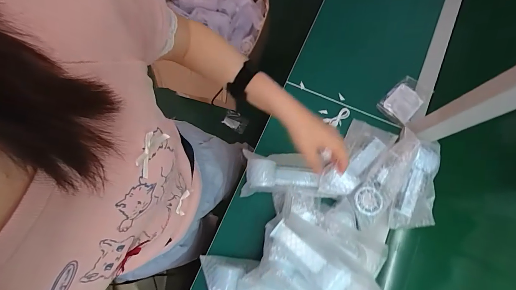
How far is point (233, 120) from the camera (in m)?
1.435
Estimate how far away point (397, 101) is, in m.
0.642
